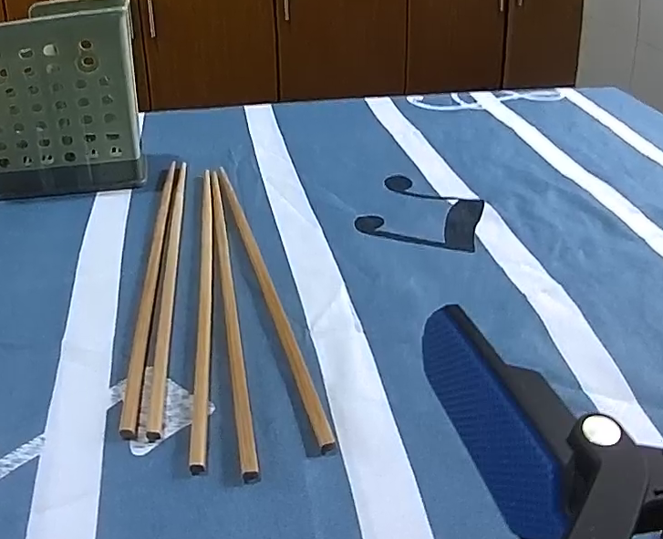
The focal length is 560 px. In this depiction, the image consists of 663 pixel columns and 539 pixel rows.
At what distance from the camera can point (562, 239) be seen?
380 millimetres

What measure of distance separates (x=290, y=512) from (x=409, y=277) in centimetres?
16.9

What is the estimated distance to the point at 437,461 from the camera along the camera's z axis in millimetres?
239

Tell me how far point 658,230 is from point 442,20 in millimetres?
1460

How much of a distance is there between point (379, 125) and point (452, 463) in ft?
1.23

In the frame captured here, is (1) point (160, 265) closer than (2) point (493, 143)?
Yes

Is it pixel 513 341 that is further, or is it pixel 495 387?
pixel 513 341

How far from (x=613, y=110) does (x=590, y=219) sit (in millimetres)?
291

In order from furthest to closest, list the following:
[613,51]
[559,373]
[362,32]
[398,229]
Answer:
[613,51] → [362,32] → [398,229] → [559,373]

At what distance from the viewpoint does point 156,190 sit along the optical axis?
0.42m

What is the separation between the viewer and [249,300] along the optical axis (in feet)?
1.05

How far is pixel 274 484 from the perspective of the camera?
22.5cm

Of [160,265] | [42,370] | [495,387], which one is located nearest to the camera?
[495,387]

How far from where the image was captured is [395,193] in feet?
1.40

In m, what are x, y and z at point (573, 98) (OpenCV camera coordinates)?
(0.308, -0.189, 0.626)

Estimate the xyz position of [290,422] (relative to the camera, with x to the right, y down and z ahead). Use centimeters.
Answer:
(-1.6, 7.1, 25.2)

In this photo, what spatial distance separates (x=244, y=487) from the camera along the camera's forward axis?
0.22 m

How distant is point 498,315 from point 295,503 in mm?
161

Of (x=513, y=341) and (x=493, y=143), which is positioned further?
(x=493, y=143)

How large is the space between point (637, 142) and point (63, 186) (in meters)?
0.56

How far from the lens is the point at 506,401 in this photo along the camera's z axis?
92 mm

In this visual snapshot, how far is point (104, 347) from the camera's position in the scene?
27.7 centimetres

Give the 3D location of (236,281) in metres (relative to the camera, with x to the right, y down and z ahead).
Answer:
(-0.056, 0.007, 0.332)
